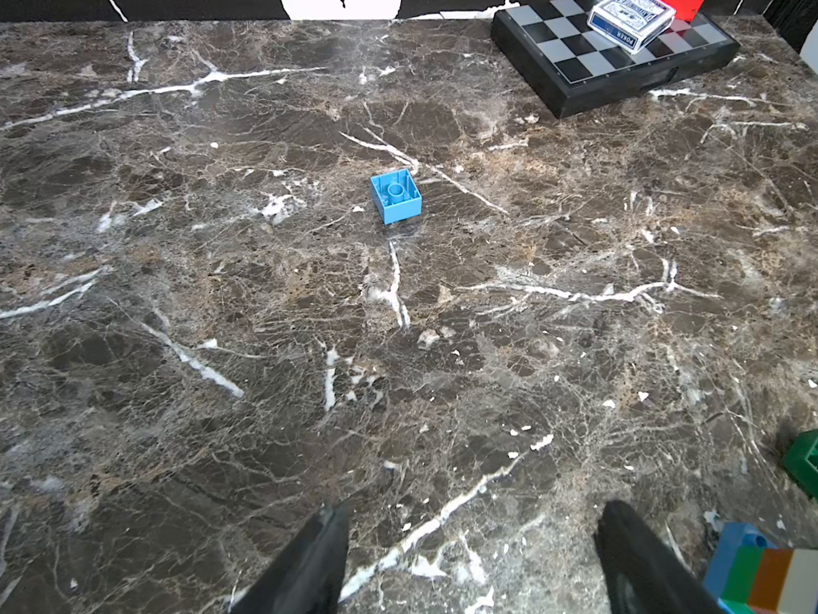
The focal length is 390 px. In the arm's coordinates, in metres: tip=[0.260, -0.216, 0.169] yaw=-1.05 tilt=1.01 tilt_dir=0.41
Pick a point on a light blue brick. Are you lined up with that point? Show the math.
Light blue brick: pixel (396, 197)
Going straight down, the gripper lands at: (425, 533)
Gap right in the image ~ -0.035 m
Gap up in the image ~ 0.217 m
Image right, in the arm's axes = (cos(yaw), sin(yaw)) = (cos(-1.05), sin(-1.05)) = (0.498, -0.867)
Image up, in the arm's axes = (-sin(yaw), cos(yaw)) = (0.867, 0.498)
Move = gap right * image right + gap up * image up = -0.035 * (0.498, -0.867) + 0.217 * (0.867, 0.498) = (0.171, 0.138) m
Target = tip + move = (0.260, -0.216) + (0.171, 0.138) = (0.431, -0.078) m
Length of the move = sqrt(0.171**2 + 0.138**2) = 0.220 m
Lined up (within 0.02 m)? 0.220 >= 0.02, so no
